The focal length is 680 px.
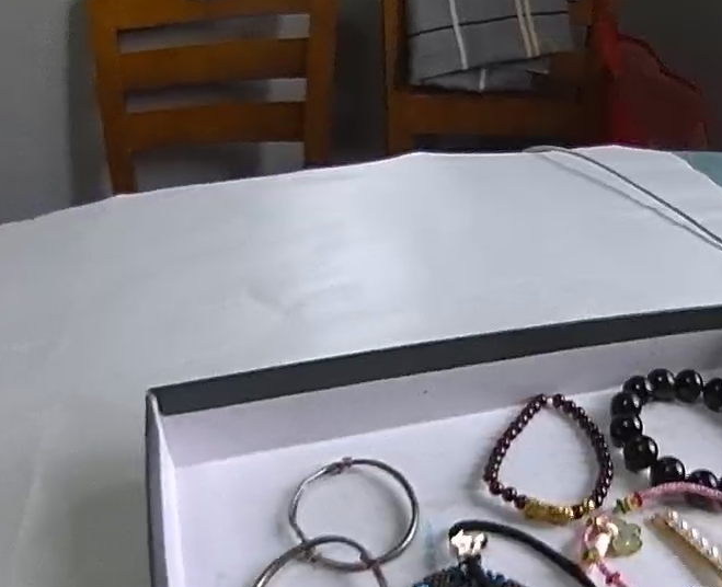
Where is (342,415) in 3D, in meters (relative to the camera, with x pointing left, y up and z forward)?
(0.008, -0.048, 0.264)

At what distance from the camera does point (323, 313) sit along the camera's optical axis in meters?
0.354

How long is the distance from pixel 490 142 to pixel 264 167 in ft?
1.338

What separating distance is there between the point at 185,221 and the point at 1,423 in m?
0.206

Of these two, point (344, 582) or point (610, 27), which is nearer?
point (344, 582)

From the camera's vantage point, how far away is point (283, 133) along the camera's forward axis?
3.695ft

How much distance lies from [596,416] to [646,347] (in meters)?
0.043

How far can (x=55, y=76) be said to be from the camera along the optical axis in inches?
41.95

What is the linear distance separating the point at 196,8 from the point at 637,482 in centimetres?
104.4

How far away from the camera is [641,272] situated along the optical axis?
1.315 feet

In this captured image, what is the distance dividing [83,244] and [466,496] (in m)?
0.315

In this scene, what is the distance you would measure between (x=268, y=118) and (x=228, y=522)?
96.7 cm

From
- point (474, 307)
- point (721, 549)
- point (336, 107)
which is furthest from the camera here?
point (336, 107)

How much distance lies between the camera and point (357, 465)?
25.6 cm

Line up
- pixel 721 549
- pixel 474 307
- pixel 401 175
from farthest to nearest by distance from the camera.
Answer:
pixel 401 175, pixel 474 307, pixel 721 549

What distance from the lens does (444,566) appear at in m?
0.215

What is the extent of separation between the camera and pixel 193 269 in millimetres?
396

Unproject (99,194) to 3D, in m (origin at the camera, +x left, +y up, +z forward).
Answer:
(0.493, 0.202, 1.208)

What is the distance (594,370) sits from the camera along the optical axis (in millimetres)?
288

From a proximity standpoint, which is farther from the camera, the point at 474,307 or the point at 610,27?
the point at 610,27

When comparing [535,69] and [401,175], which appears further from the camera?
[535,69]

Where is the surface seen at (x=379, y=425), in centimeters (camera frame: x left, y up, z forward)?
(-0.7, -5.4, 27.1)

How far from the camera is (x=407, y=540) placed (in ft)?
0.728
